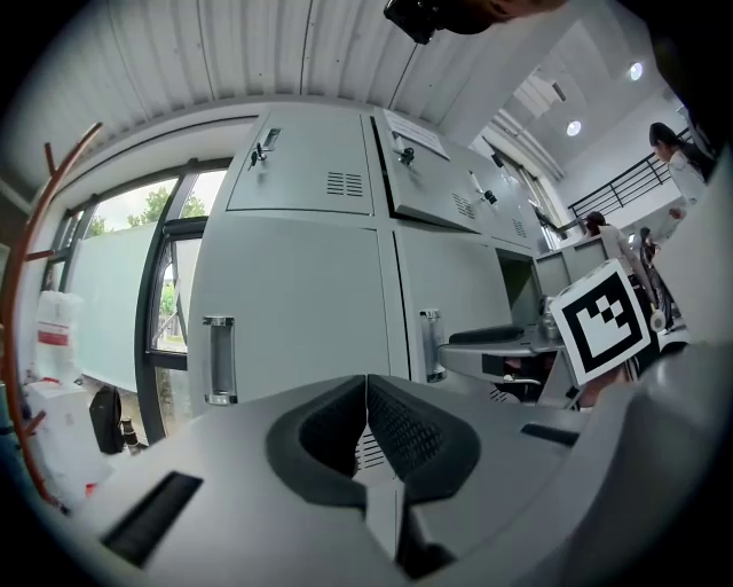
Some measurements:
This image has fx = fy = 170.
The door handle at 221,358 is at a depth of 16.9 cm.
In this image, the depth of the spot at pixel 326,185 is roughly 29.4 cm.
Comparing the spot at pixel 367,165 with the spot at pixel 322,396, the object at greater depth is the spot at pixel 367,165.
Between the spot at pixel 422,259 and the spot at pixel 420,421, the one lying at greater depth is the spot at pixel 422,259.
